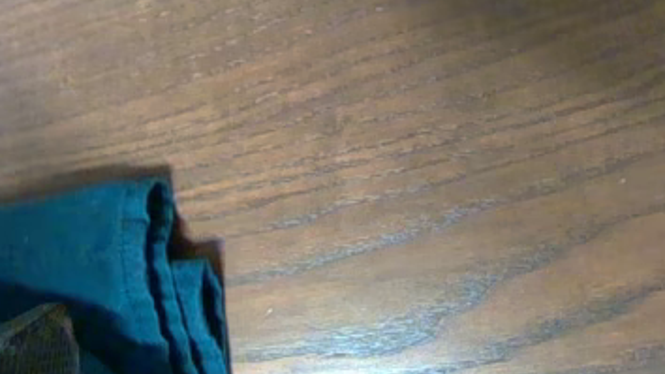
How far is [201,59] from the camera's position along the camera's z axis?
0.841ft

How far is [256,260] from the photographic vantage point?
0.247 metres

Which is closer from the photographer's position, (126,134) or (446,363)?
(446,363)

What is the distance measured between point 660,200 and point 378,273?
0.340 ft

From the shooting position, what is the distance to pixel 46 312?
0.095 meters

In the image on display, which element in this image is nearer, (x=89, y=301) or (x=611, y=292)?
(x=611, y=292)

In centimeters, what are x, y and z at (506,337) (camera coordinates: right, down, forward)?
(6.2, 5.3, 21.9)

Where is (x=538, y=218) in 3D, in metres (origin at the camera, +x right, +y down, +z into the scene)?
(0.074, 0.011, 0.217)

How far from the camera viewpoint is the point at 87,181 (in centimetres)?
27.0

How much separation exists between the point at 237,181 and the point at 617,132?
14.6cm

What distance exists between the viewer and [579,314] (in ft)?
0.696

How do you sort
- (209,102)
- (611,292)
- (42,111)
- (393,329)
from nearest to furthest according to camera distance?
(611,292)
(393,329)
(209,102)
(42,111)

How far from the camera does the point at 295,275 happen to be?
0.794 feet

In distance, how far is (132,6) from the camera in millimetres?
266

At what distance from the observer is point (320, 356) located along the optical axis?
0.781 ft

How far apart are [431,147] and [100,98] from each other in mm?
146

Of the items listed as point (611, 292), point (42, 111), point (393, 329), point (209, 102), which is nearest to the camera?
point (611, 292)

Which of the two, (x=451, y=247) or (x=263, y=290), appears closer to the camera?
(x=451, y=247)

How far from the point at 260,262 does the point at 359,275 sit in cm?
4.1

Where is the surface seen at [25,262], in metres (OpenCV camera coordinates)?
(-0.128, 0.031, 0.266)

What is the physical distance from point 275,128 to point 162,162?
0.052 m

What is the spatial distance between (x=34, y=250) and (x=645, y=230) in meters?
0.239

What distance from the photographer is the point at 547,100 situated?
0.217 meters
